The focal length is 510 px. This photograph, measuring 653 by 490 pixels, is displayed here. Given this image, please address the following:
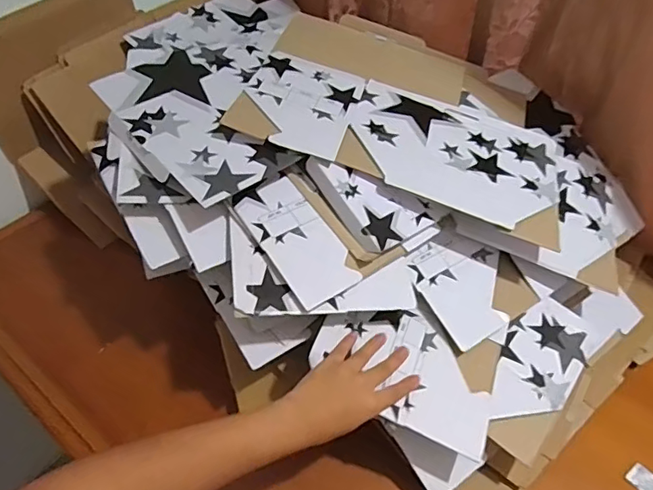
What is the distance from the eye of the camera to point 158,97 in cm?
64.5

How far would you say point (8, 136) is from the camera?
0.837m

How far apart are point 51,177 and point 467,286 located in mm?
744

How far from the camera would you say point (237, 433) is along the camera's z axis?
1.398 ft

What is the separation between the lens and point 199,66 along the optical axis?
2.273 ft

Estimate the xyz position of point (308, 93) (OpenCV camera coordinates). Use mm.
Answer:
(-24, -198, 662)

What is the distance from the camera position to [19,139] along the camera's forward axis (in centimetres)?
85.0

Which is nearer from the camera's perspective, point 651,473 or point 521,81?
point 651,473

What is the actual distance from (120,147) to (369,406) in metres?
0.412

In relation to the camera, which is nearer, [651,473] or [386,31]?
[651,473]

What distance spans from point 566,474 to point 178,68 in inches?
27.72

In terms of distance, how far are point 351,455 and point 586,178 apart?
51.8cm

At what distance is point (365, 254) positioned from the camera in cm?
57.2

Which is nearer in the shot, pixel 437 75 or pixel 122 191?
pixel 122 191

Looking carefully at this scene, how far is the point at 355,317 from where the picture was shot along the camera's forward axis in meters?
0.587

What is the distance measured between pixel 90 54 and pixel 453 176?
65.5cm

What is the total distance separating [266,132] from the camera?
598 millimetres

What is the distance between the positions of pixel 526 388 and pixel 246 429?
334 mm

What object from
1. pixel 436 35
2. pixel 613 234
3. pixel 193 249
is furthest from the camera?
pixel 436 35

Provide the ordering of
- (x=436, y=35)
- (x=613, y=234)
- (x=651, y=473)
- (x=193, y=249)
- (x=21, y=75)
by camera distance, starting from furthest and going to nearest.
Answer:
1. (x=436, y=35)
2. (x=21, y=75)
3. (x=613, y=234)
4. (x=651, y=473)
5. (x=193, y=249)

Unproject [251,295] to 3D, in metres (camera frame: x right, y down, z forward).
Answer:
(-0.079, 0.053, 0.531)

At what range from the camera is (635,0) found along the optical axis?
24.82 inches

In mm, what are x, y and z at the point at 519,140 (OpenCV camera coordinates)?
(261, -142, 704)
